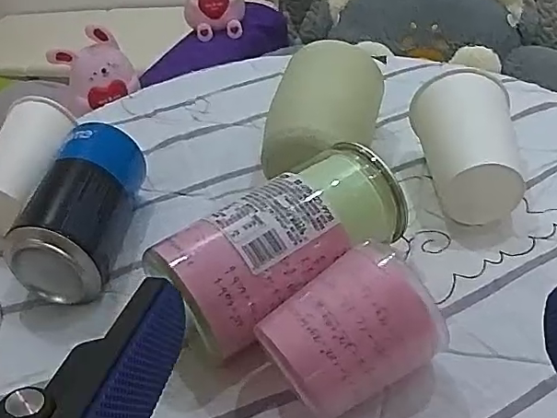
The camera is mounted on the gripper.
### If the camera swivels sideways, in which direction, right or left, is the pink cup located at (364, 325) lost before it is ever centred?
left

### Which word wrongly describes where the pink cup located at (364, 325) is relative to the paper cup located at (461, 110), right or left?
right

